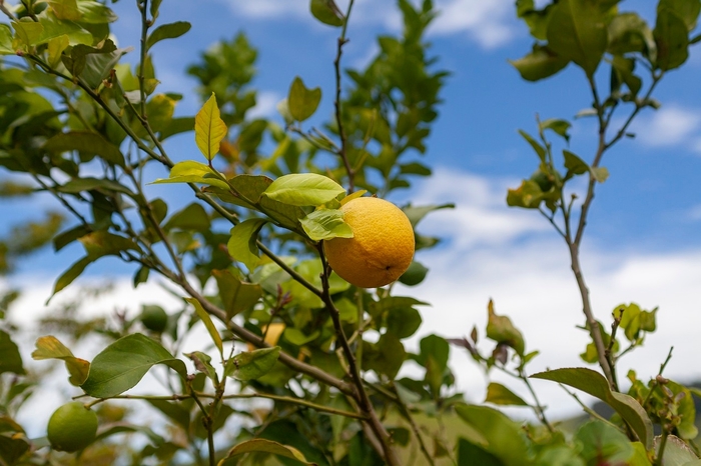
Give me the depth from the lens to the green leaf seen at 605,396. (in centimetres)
65.5
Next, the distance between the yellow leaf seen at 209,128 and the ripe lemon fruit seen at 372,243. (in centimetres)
15.4
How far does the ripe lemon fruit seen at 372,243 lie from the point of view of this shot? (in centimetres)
65.3
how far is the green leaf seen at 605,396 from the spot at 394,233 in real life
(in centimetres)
19.3
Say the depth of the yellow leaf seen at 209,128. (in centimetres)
68.8
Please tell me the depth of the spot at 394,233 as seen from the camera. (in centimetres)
66.8
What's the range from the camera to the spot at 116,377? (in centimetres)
68.5
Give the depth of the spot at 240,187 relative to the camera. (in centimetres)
67.2
